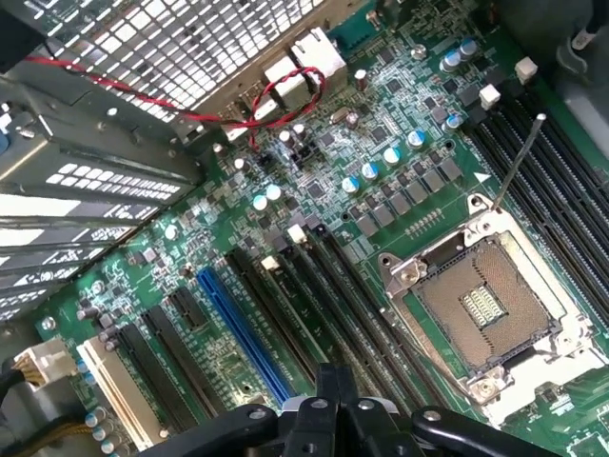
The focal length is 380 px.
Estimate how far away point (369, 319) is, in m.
0.205
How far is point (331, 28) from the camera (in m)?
0.190
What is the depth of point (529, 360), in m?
0.189
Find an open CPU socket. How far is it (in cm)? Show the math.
Location: (485, 305)
Endpoints: (429, 355), (551, 267)
Apparent span = √((551 − 429)² + (355 − 267)²) = 150 px
Physical span ≈ 7.8 cm
Distance from the camera = focal length × physical span ÷ apparent span = 380 × 7.8 ÷ 150 = 19.8 cm
